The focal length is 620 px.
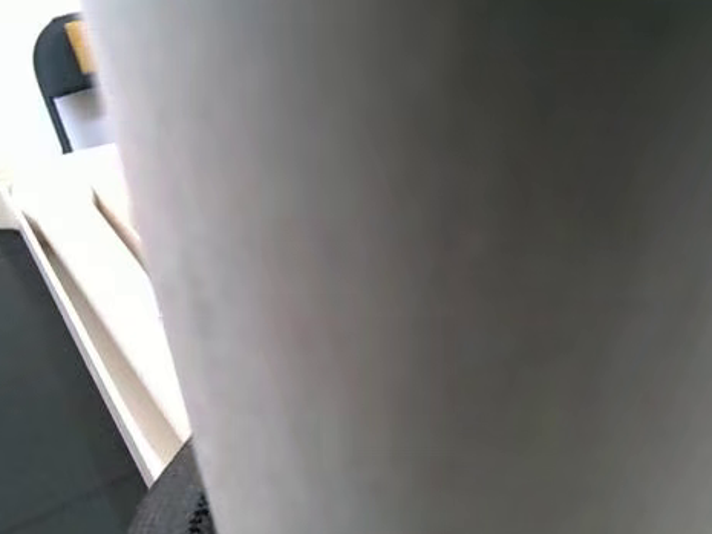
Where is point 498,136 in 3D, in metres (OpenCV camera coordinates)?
(0.009, -0.008, 0.039)

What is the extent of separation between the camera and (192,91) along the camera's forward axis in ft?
0.139

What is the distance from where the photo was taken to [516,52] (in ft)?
0.121

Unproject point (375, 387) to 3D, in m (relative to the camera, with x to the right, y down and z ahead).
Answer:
(0.002, 0.009, 0.048)

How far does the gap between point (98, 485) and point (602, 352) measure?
26.4 cm

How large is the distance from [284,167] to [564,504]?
35mm

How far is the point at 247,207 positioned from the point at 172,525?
0.041m

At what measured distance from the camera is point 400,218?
4.2 cm

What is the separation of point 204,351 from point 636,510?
3.9 cm

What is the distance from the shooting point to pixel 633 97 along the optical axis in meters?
0.038

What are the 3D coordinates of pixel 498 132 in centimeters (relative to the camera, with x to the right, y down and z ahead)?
(0.9, -0.8, 3.9)

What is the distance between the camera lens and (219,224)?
0.046 metres

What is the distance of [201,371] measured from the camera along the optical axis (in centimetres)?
5.4

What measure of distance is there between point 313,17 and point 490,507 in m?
0.040

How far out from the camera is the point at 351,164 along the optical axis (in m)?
0.041

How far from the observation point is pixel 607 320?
1.72 inches

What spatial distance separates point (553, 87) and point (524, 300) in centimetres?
1.4

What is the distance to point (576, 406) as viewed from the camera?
0.153ft
